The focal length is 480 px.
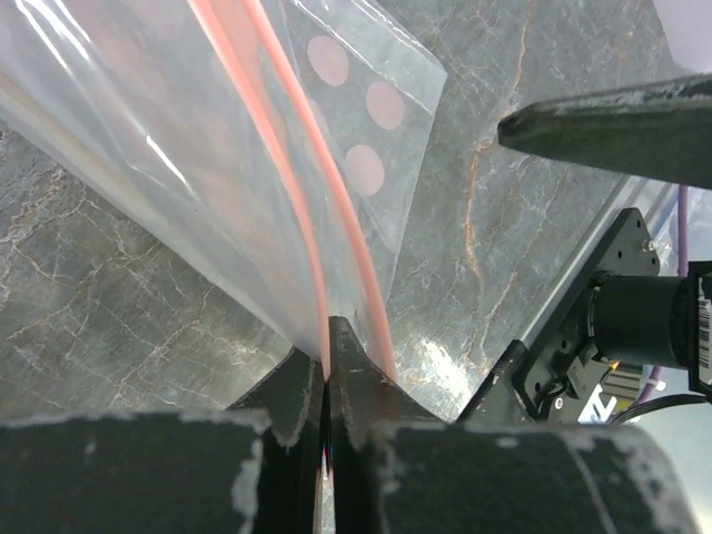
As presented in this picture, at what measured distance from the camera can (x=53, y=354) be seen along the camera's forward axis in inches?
6.78

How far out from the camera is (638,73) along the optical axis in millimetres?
427

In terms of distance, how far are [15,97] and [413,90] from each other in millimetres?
193

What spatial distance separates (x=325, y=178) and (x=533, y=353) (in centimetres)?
19.1

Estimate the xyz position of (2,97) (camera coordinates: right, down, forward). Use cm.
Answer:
(-12.7, -6.1, 16.5)

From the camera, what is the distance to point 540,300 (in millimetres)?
344

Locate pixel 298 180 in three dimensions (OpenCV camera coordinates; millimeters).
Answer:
(-29, -43, 237)

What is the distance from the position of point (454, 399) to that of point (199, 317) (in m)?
0.166

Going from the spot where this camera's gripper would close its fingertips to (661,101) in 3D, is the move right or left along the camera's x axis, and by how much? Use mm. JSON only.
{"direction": "right", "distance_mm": 62}

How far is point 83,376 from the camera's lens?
0.178 m

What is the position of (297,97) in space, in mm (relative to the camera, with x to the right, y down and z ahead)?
(-29, -83, 235)

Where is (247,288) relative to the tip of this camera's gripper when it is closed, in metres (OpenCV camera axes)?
(-0.041, -0.009, 0.071)

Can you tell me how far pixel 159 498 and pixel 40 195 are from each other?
7.04 inches

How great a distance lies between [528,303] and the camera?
33.6 centimetres

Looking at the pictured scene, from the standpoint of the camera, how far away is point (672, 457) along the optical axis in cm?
45.1

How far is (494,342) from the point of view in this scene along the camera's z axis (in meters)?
0.315

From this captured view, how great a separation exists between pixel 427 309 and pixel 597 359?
0.167m

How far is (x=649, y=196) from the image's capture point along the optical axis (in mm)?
433

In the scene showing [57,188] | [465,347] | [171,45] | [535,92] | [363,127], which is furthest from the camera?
[535,92]

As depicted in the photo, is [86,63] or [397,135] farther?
[397,135]

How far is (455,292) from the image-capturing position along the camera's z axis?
0.964 ft

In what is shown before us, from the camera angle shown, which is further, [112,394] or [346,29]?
[346,29]

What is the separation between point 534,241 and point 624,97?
26.4 centimetres

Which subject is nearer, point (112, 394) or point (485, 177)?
point (112, 394)

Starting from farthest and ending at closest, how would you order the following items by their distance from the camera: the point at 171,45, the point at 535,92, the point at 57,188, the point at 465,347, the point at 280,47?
the point at 535,92
the point at 465,347
the point at 280,47
the point at 171,45
the point at 57,188

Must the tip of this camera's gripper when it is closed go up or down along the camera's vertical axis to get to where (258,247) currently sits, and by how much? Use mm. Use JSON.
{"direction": "up", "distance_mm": 28}

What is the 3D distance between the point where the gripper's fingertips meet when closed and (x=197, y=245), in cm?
8.8
